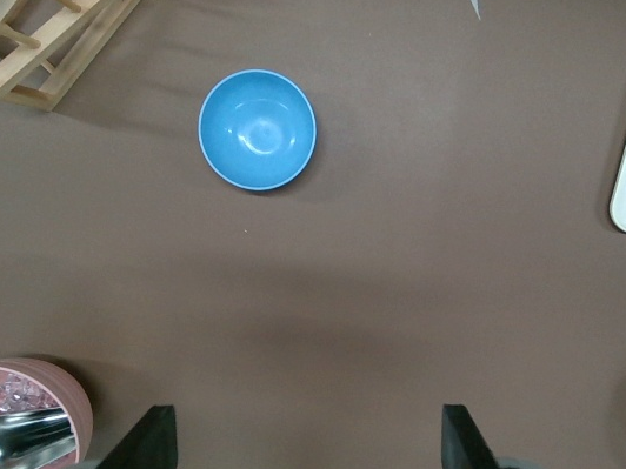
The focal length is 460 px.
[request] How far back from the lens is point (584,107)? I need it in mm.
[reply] 543
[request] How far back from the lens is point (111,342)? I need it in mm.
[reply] 625
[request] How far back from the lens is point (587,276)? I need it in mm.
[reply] 570
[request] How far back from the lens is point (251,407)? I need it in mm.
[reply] 624
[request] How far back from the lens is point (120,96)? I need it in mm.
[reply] 580
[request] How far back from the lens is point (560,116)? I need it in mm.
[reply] 546
